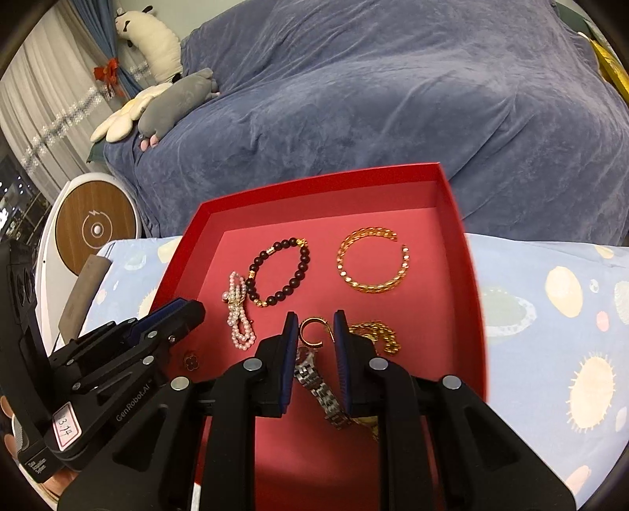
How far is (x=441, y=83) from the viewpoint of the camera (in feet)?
1.280

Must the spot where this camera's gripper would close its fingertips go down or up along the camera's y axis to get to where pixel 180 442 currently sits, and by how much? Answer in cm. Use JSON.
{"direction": "down", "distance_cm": 1.6}

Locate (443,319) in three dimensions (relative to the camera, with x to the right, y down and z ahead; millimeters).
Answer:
(87, 44, 143)

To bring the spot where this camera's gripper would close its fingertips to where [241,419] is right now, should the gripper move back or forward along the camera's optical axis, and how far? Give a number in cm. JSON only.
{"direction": "back", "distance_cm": 7.5}

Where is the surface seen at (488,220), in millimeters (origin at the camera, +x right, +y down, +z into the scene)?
(442, -88, 495)

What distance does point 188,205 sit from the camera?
86.0 centimetres

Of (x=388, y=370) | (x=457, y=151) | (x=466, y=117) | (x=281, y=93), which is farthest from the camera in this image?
(x=281, y=93)

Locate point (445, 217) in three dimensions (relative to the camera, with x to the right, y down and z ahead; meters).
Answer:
(0.100, -0.029, 0.164)

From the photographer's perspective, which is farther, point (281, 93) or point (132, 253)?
point (281, 93)

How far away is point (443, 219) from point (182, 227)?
1054mm

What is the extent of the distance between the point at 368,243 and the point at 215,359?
0.164 metres

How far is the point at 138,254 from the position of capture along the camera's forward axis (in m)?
0.319

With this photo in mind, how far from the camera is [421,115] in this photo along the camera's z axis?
1.426 feet

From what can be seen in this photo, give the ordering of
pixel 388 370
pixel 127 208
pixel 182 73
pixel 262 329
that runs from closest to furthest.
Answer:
pixel 388 370
pixel 262 329
pixel 127 208
pixel 182 73

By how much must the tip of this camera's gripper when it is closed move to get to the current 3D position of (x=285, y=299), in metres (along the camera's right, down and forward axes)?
(-0.025, 0.000, 0.066)

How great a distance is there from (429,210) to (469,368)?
0.463 feet

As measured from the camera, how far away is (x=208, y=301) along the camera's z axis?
220 mm

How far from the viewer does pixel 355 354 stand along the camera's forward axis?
88mm

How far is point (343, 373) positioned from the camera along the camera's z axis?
0.265 ft

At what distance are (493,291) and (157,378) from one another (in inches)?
8.48

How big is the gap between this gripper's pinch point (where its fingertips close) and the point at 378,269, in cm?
7.6

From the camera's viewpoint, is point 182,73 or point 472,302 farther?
point 182,73

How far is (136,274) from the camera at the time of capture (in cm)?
29.3

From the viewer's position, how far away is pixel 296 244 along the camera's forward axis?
0.222 m

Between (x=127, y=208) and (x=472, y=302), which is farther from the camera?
(x=127, y=208)

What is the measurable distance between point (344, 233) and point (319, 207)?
0.115ft

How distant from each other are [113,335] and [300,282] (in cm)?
15.7
